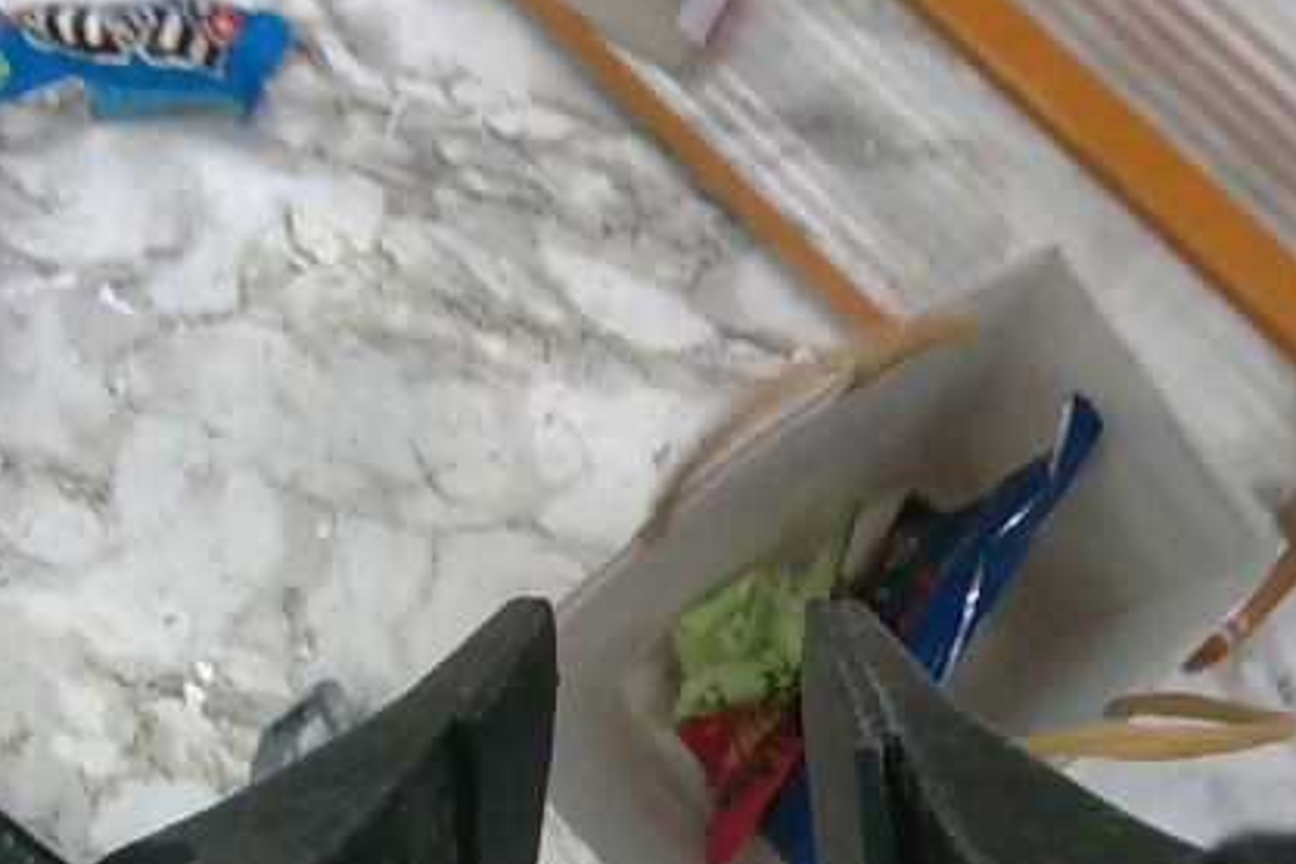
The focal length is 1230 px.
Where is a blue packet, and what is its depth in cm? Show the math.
Pixel: (147, 57)
Opposite edges: (121, 4), (121, 116)
Apparent size = 116 - 4 = 112 px
Actual size ≈ 4.3 cm
Depth = focal length * actual size / apparent size = 1230 * 4.3 / 112 = 47.2 cm
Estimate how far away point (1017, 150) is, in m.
0.484
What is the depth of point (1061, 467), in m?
0.287
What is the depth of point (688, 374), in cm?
47.1
